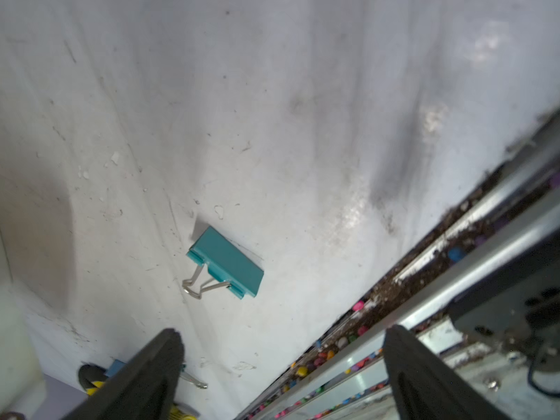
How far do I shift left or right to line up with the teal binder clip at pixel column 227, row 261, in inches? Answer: 1.4 left
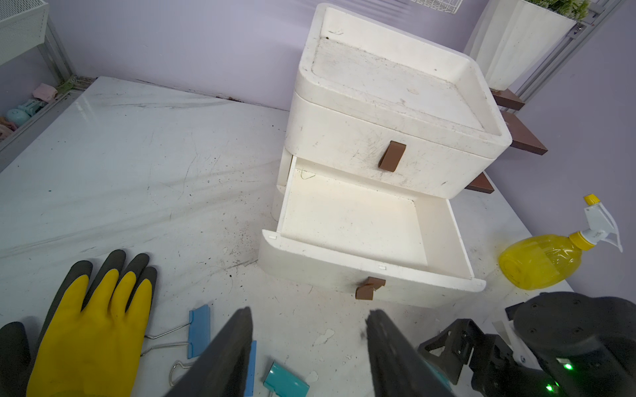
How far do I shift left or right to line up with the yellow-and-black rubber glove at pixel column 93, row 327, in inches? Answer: 9.6 left
